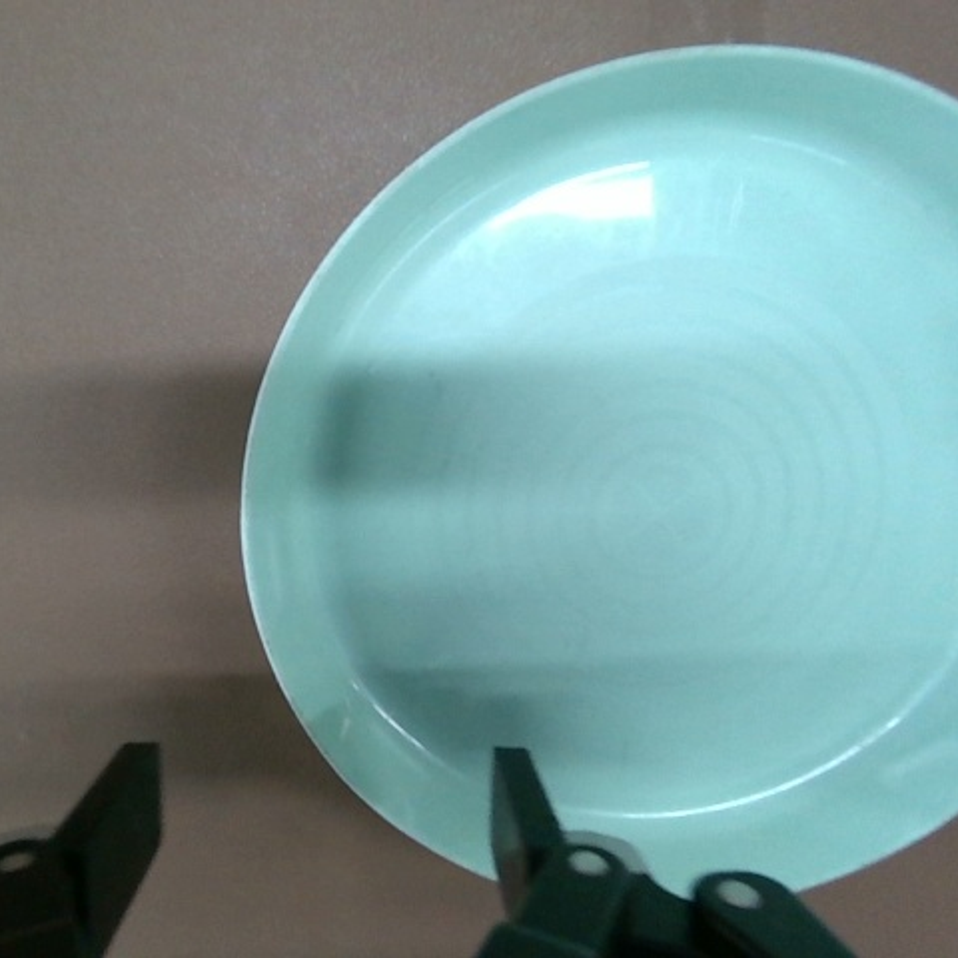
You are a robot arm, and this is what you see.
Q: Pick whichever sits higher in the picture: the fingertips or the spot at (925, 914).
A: The fingertips.
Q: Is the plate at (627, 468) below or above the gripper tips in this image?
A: Above.
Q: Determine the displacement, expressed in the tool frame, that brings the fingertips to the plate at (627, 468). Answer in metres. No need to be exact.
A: right by 0.07; up by 0.07; forward by 0.01
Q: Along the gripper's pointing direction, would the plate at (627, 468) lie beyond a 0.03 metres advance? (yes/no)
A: No.
